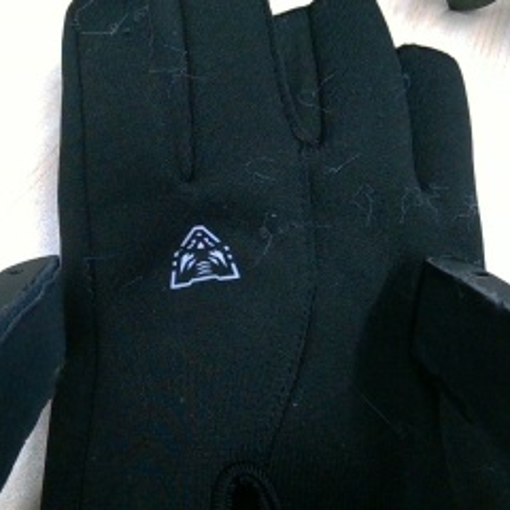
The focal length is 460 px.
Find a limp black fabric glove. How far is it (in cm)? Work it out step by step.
Location: (268, 192)
Edges: (62, 253), (481, 253)
Apparent size = 481 - 62 = 419 px
Physical size ≈ 8.9 cm
Depth = focal length · physical size / apparent size = 460 · 8.9 / 419 = 9.8 cm
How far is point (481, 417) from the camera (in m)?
0.07
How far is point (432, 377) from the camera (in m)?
0.09
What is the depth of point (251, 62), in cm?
11.5
